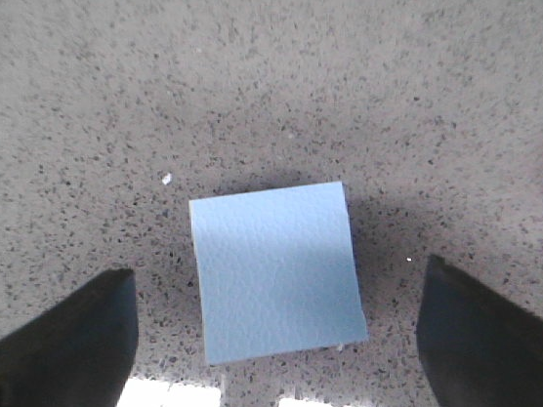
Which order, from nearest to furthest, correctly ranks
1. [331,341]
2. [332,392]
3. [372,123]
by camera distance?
[331,341], [332,392], [372,123]

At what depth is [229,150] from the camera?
0.819 ft

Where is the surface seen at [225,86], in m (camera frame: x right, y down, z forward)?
(-0.025, -0.063, 0.256)

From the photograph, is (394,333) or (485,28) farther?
(485,28)

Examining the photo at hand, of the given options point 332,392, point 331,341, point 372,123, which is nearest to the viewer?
point 331,341

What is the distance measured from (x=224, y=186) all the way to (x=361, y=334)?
10.6cm

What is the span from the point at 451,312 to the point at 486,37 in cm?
22.3

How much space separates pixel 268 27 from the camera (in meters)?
0.264

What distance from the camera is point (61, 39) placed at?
0.847 feet

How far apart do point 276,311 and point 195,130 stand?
11.6 cm

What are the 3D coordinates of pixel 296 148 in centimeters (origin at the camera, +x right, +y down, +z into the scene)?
(1.3, -2.9, 25.1)

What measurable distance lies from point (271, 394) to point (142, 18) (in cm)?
20.7

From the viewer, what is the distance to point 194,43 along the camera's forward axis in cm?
26.1

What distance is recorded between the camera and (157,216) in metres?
0.242

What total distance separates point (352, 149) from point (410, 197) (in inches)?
1.55

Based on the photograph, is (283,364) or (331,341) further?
(283,364)

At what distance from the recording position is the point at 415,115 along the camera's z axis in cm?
25.7

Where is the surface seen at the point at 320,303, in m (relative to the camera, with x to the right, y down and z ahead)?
(0.018, 0.037, 0.178)

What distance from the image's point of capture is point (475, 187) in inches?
9.88

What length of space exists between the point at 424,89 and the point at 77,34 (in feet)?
0.625

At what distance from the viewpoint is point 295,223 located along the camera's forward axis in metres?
0.182

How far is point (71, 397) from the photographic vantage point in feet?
0.264
